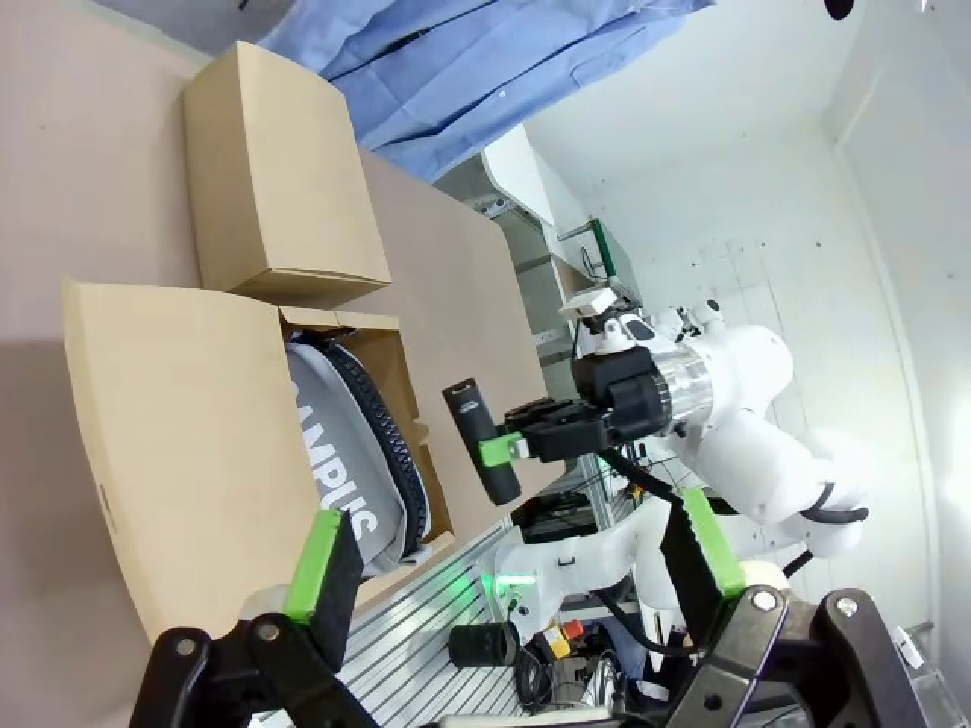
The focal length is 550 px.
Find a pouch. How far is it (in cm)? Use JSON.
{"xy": [326, 442], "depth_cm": 43.3}
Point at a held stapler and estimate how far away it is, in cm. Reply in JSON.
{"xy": [472, 414], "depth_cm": 47.2}
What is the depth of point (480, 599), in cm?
99.7
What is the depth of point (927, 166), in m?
2.099
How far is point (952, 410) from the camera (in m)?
2.320
